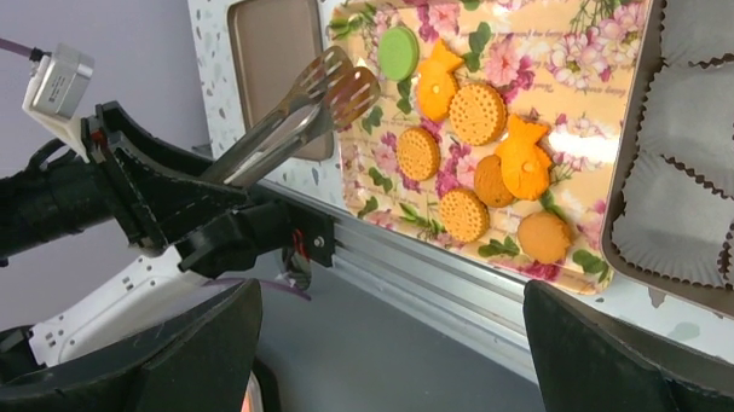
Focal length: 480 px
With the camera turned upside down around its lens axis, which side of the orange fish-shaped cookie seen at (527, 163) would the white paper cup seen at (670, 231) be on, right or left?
left
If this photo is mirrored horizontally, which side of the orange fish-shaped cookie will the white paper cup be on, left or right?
left
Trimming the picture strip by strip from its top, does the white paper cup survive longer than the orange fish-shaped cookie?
yes
